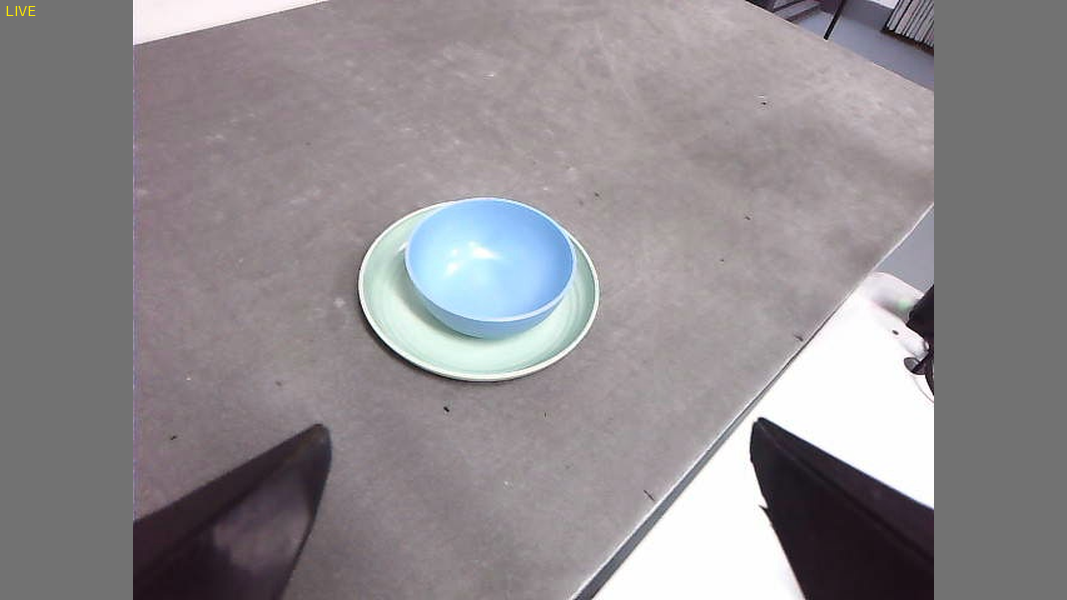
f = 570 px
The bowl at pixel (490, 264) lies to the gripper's left.
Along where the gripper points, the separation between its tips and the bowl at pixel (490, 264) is 386 mm.
